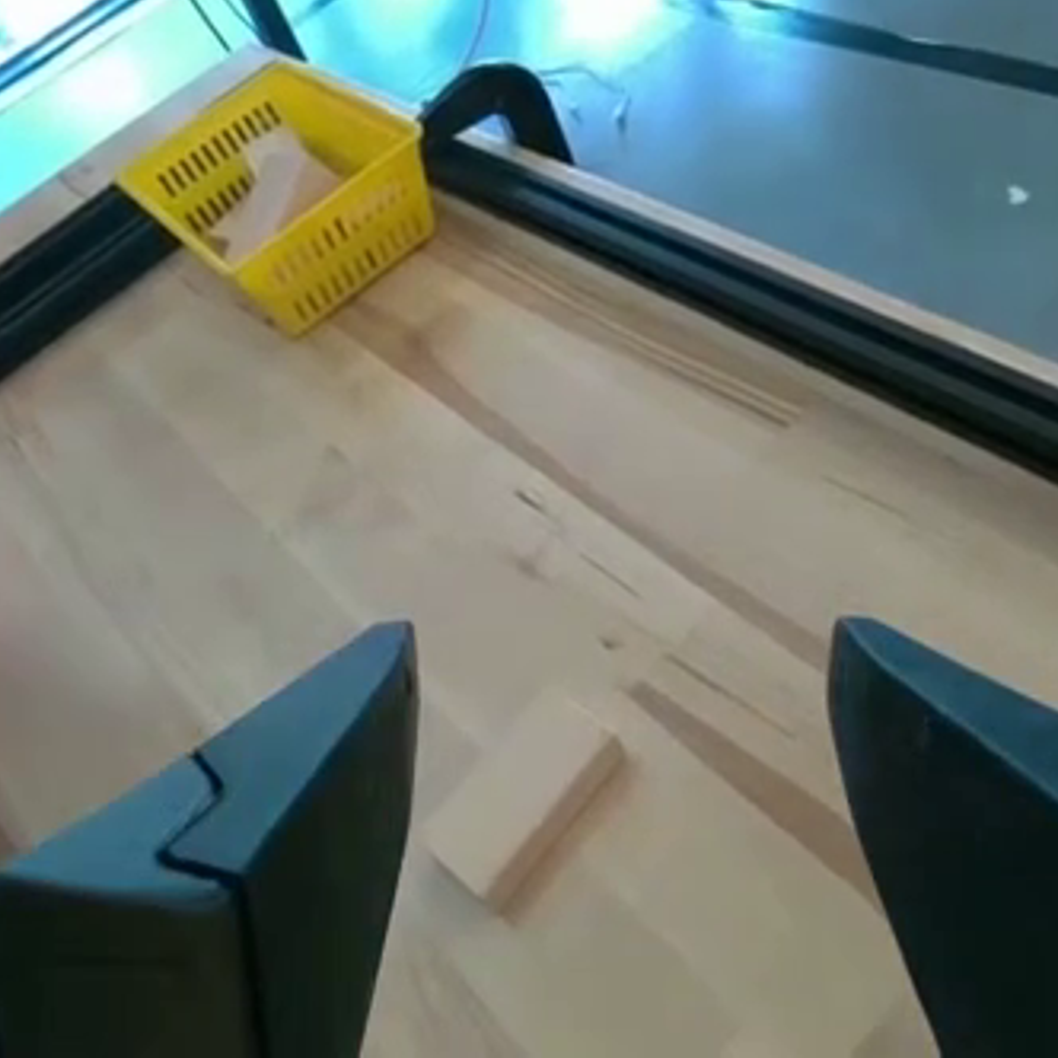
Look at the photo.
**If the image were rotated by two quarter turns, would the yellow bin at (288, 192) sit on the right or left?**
right

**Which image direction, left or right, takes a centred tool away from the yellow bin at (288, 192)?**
right

